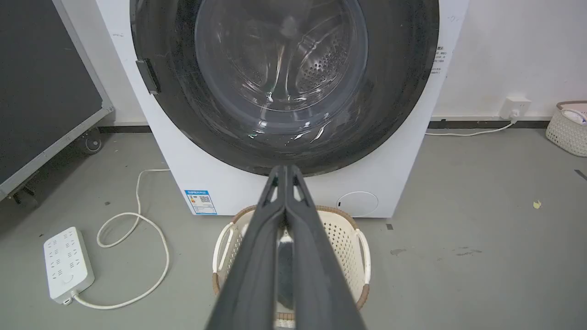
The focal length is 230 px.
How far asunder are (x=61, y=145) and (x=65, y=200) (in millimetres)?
227

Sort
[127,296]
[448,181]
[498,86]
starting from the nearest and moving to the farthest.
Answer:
[127,296]
[448,181]
[498,86]

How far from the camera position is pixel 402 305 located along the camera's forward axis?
0.505 m

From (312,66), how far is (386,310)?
1.843ft

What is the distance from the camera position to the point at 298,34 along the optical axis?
1.335ft

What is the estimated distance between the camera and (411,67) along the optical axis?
35.1cm

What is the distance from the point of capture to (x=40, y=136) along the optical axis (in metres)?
0.796

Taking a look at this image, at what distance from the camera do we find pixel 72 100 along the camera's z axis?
92.2 cm

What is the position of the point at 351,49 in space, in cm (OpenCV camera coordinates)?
(11.1, -20.2, 40.2)

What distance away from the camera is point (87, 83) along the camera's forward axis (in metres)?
0.986

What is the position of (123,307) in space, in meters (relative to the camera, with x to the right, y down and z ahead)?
(-0.409, 0.361, 0.527)

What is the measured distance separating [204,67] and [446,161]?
3.038 ft

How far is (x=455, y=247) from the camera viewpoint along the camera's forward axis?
60.2 centimetres

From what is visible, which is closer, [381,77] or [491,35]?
[381,77]

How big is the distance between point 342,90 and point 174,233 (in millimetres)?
637

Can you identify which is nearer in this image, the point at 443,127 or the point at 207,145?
the point at 207,145

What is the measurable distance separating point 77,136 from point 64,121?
0.084 meters

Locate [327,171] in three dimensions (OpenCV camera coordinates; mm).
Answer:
(81, 25, 489)

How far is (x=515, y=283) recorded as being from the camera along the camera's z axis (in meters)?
0.515

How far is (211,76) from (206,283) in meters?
0.500

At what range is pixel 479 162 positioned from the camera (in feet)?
2.810

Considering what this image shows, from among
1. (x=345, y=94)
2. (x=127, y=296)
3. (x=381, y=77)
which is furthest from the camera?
(x=127, y=296)

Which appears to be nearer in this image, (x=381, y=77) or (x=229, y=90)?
(x=381, y=77)
